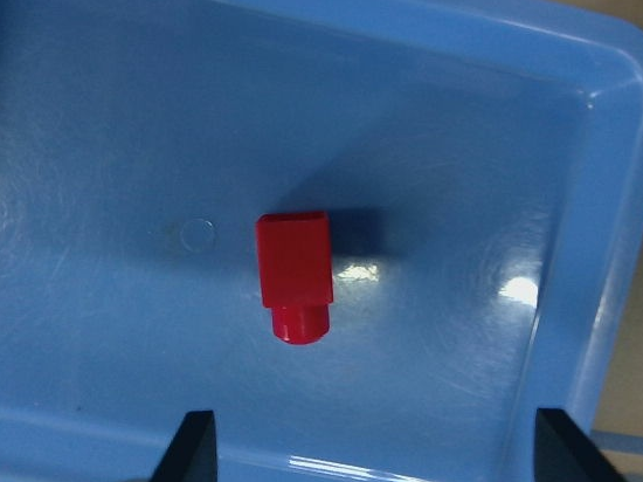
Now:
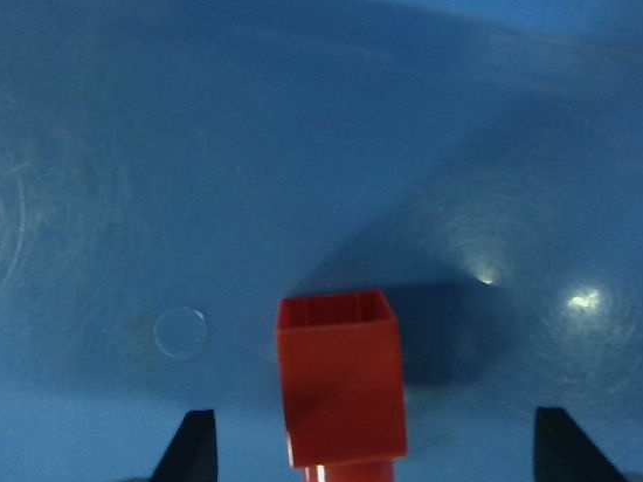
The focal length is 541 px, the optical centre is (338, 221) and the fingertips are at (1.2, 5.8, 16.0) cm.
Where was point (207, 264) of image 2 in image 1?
[215, 192]
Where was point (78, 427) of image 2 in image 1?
[130, 293]
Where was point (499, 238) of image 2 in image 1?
[408, 179]
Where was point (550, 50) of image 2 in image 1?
[450, 63]
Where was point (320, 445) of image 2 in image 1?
[280, 293]
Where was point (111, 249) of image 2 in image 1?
[154, 180]
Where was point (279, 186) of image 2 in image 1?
[262, 143]
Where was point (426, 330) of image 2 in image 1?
[357, 238]
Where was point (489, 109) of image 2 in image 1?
[405, 97]
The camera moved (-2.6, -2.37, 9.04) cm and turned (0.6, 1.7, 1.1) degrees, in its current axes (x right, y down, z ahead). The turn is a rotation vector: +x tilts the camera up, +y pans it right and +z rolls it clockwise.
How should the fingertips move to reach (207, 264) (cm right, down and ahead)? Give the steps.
In image 1: (215, 192)
Lens distortion: small
Without the rotation = (215, 192) rotated by (-0.6, -1.7, -1.1) degrees = (198, 200)
Parallax in y = 200 − 264 = -64 px
Pixels from centre = 200 − 221 = -21 px
Depth = (focal length × move down − pixels from centre × move ahead) / parallax = (541 × (-2.37) − (-21) × 9.04) / (-64) = (-1282.17 − (-189.84)) / (-64) = -1092.33 / (-64) = 17.1 cm
Right of the camera = (x − centre x) × depth / focal length = (207 − 338) × 17.1 / 541 = -4.1 cm
Down from the camera = (y − centre y) × depth / focal length = (264 − 221) × 17.1 / 541 = 1.4 cm
From the fingertips = (right, down, depth) − fingertips = (-4.1, 1.4, 17.1) − (1.2, 5.8, 16.0) = (-5.3, -4.4, 1.1) cm
If I closed now, would that point be between the fingertips? no
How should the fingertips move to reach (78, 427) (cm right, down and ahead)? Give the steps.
In image 1: (130, 293)
Lens distortion: small
Without the rotation = (130, 293) rotated by (-0.6, -1.7, -1.1) degrees = (113, 304)
Parallax in y = 304 − 427 = -123 px
Pixels from centre = 304 − 221 = 83 px
Depth = (focal length × move down − pixels from centre × move ahead) / parallax = (541 × (-2.37) − 83 × 9.04) / (-123) = (-1282.17 − 750.32) / (-123) = -2032.49 / (-123) = 16.5 cm
Right of the camera = (x − centre x) × depth / focal length = (78 − 338) × 16.5 / 541 = -7.9 cm
Down from the camera = (y − centre y) × depth / focal length = (427 − 221) × 16.5 / 541 = 6.3 cm
From the fingertips = (right, down, depth) − fingertips = (-7.9, 6.3, 16.5) − (1.2, 5.8, 16.0) = (-9.1, 0.5, 0.5) cm
If I closed now, would that point be between the fingertips? no
